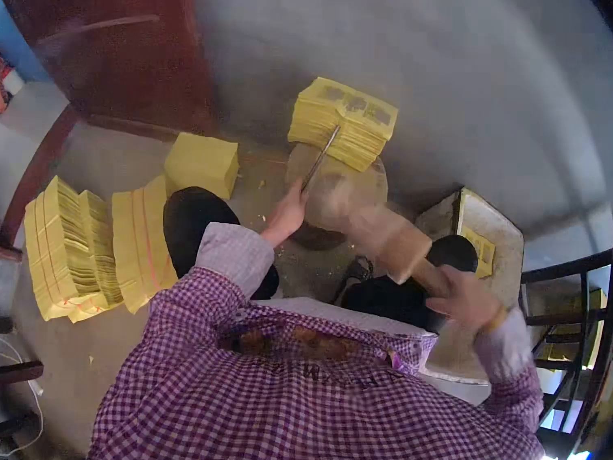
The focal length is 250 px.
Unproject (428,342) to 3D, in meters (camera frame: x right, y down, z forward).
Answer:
(0.257, 0.230, 0.437)

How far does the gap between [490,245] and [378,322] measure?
713 millimetres

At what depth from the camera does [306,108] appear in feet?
1.601

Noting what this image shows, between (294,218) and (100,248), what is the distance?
737 mm

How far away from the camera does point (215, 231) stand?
0.378 metres

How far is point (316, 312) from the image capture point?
42.6 cm

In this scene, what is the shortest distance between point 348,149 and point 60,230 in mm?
856

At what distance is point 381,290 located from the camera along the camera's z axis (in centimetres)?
71.5

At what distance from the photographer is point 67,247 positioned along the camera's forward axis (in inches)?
19.29

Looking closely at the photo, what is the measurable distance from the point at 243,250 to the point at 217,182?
41.3cm

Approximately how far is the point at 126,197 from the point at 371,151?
0.767 metres

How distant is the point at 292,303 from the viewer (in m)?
0.430

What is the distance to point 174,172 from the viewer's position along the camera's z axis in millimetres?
700

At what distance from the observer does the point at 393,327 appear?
0.427 meters

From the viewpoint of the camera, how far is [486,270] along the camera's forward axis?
31.15 inches

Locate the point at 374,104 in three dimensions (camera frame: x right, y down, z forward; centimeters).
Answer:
(16.5, -28.9, 51.8)

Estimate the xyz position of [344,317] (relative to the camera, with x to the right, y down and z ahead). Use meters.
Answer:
(0.070, 0.156, 0.426)

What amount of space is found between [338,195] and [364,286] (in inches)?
16.39
